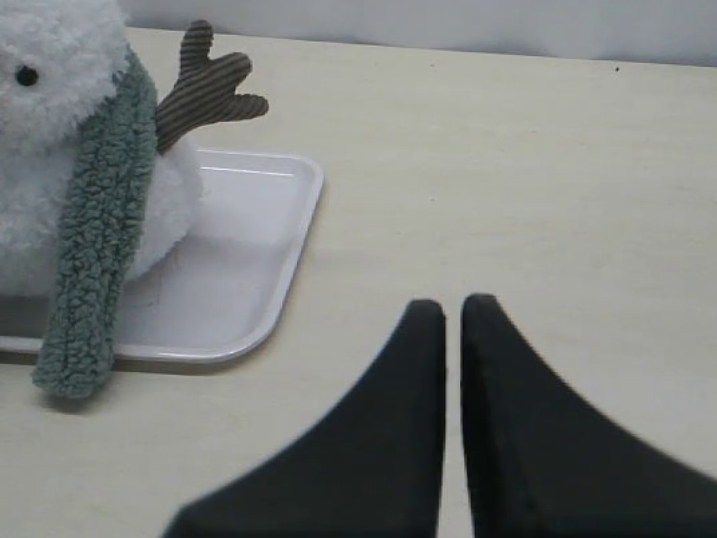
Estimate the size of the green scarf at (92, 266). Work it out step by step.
Actual span ≈ 16.7 cm
Endpoints: (66, 396), (135, 55)
Span in the image = √((135 − 66)² + (396 − 55)²) = 348 px
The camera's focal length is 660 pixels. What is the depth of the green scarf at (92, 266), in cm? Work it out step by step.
Distance from the camera = focal length × actual span / span in the image = 660 × 16.7 / 348 = 31.7 cm
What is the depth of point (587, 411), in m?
0.077
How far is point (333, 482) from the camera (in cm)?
6.1
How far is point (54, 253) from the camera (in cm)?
31.8
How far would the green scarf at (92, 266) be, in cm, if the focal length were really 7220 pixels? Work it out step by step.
Distance from the camera = focal length × actual span / span in the image = 7220 × 16.7 / 348 = 346.5 cm
